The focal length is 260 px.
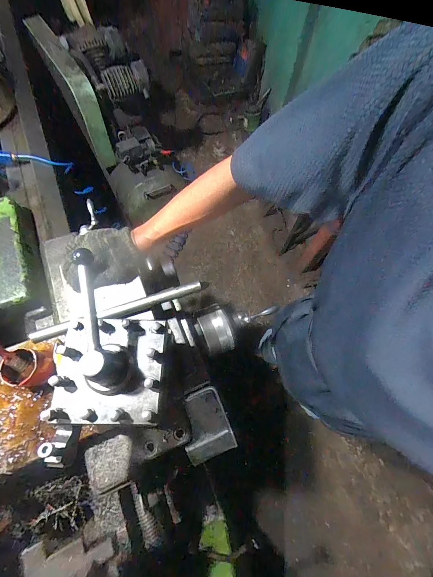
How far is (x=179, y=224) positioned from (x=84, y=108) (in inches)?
35.91

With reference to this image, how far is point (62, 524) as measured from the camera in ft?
1.774

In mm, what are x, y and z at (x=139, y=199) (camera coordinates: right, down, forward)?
(-345, -400, 1182)

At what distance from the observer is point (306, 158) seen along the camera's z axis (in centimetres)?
26.7

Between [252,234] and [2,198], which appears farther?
[252,234]

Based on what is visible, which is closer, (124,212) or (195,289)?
(195,289)

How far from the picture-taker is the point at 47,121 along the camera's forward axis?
124.0 cm

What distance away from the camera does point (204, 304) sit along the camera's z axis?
1.425 meters

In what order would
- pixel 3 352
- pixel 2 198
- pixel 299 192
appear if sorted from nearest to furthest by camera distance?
pixel 299 192 → pixel 3 352 → pixel 2 198

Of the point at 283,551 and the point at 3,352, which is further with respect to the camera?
the point at 283,551

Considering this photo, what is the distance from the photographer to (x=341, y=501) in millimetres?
1168

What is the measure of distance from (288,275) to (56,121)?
4.611 ft

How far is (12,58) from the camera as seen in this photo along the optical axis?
96.4 centimetres

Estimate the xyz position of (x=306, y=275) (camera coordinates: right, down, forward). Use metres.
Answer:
(0.519, -0.073, 1.516)

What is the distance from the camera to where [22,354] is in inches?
18.12

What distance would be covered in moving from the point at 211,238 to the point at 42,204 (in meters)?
0.969

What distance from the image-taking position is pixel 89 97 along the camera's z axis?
3.211ft

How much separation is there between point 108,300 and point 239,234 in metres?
1.223

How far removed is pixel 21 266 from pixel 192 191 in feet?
1.508

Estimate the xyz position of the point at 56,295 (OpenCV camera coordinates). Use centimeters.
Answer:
(-36.8, 1.6, 60.8)

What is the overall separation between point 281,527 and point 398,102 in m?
1.528

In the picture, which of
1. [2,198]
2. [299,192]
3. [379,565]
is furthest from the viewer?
[379,565]

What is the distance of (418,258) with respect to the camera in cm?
20.3
